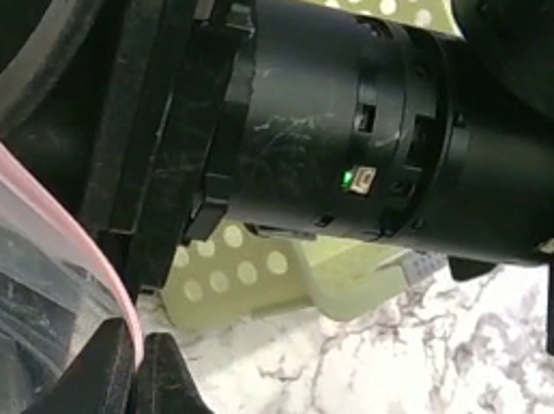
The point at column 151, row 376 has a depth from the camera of 0.114 metres.
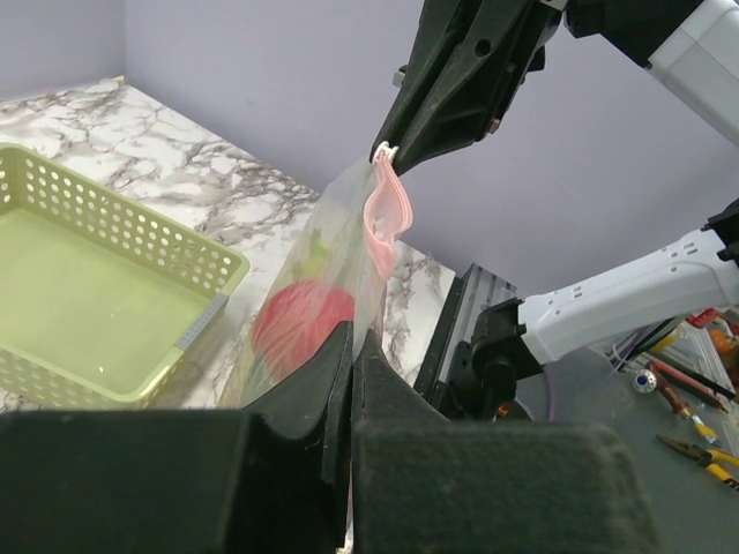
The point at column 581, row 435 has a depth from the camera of 0.033 metres.
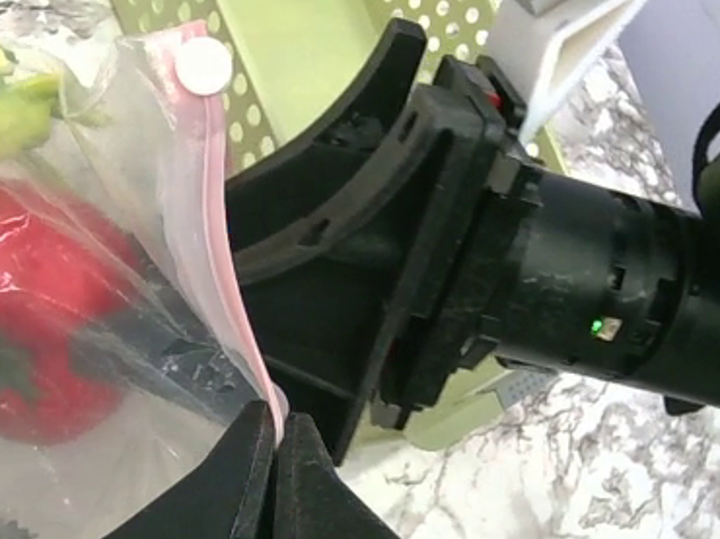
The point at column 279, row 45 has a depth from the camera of 0.459 metres.
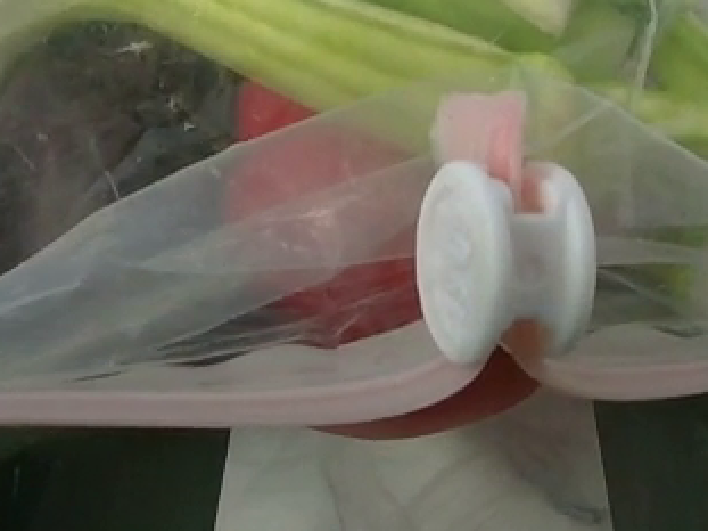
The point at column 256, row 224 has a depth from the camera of 0.131 metres.
